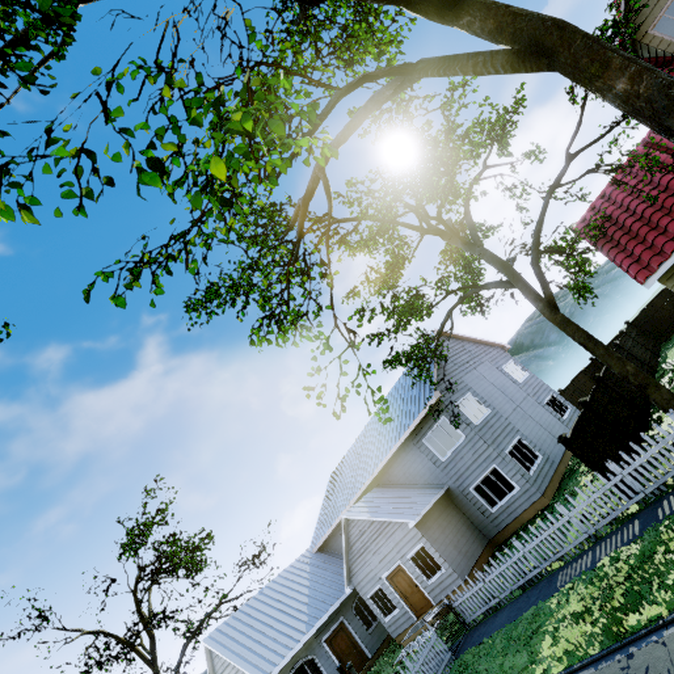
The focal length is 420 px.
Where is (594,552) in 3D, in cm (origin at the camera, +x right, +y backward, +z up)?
(664, -1111, -550)

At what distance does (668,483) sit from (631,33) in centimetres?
1224

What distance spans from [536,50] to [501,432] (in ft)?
55.3

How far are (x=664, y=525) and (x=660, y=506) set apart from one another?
2.96 feet

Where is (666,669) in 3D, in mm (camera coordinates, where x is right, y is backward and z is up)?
(4813, -6395, -4814)

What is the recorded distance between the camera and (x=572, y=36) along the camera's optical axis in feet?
22.9

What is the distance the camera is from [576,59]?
6.98 meters

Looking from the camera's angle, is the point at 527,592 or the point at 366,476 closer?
the point at 527,592

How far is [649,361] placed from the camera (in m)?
21.3

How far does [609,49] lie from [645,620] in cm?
988

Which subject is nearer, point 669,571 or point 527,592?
point 669,571

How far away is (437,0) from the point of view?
322 inches

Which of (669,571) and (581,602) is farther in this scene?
(581,602)

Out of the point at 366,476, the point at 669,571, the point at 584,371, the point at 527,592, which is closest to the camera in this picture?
the point at 669,571

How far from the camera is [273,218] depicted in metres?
16.6

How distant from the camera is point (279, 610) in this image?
76.6ft

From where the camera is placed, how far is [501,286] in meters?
14.8

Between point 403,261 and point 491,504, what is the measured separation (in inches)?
470

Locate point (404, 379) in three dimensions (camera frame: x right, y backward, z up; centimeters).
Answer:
(418, -2596, -253)

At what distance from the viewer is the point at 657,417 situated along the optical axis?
1484 centimetres

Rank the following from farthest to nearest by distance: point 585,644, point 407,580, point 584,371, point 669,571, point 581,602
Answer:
point 584,371 → point 407,580 → point 581,602 → point 585,644 → point 669,571

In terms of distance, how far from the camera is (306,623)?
22020 mm

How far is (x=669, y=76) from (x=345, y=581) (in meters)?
23.3
